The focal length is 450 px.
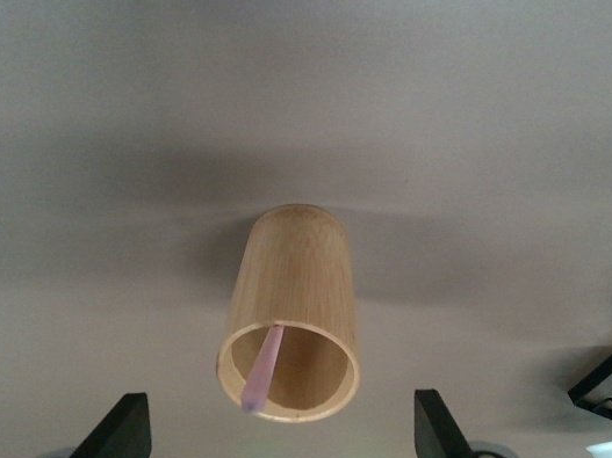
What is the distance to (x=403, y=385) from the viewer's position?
43.4 centimetres

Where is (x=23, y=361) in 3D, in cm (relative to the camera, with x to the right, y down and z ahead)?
(-27.2, 12.8, 43.3)

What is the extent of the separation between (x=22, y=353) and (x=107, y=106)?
27.5 centimetres

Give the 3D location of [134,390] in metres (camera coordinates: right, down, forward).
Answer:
(-0.173, 0.162, 0.450)

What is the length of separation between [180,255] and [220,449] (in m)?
0.265

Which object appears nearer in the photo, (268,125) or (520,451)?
(268,125)

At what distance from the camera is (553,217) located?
0.330 m

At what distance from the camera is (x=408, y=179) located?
31.9cm

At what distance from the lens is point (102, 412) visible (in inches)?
18.54

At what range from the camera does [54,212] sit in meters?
0.344

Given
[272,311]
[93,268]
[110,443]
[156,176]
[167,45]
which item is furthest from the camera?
[93,268]

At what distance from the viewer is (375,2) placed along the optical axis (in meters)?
0.261

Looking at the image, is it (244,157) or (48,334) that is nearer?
(244,157)

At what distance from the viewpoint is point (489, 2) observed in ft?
0.847

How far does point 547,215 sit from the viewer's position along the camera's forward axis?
33.0 centimetres

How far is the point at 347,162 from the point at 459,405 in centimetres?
28.9

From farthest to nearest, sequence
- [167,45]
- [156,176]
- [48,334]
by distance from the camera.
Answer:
[48,334], [156,176], [167,45]

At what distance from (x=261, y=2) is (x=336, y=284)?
0.566 feet

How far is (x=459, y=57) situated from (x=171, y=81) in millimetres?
182

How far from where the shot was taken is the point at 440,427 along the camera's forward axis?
0.121 metres

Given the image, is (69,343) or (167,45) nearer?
(167,45)

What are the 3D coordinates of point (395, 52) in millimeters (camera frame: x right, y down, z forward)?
(55, -108, 275)

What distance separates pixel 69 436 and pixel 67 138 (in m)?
0.361
